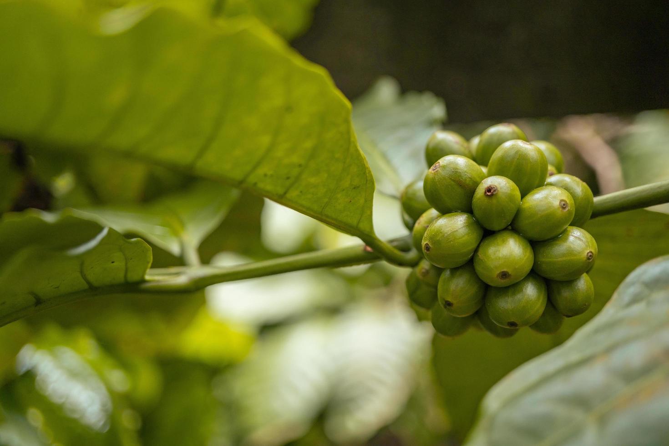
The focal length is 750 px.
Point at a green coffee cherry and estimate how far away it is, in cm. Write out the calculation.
Position in the image: (565, 255)
Opposite edges: (533, 267), (596, 243)
Span in the image = sqrt((596 - 533)^2 + (267 - 243)^2) = 67 px
True span: about 1.4 cm
Depth = focal length * true span / span in the image = 750 * 1.4 / 67 = 15.7 cm
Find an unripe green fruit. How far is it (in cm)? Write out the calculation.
Position in the image: (544, 213)
Opposite edges: (517, 230), (570, 196)
Span in the image = sqrt((570 - 517)^2 + (230 - 196)^2) = 63 px
True span: about 1.3 cm
Depth = focal length * true span / span in the image = 750 * 1.3 / 63 = 15.5 cm
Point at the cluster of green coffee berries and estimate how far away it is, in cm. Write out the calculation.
Position in the image: (499, 234)
Opposite edges: (472, 139), (532, 328)
Span in the image = sqrt((532 - 472)^2 + (328 - 139)^2) = 198 px
True span: about 4.2 cm
Depth = focal length * true span / span in the image = 750 * 4.2 / 198 = 15.9 cm
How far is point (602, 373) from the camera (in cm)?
12.1
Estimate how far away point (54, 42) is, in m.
0.13
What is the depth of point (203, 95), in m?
0.14
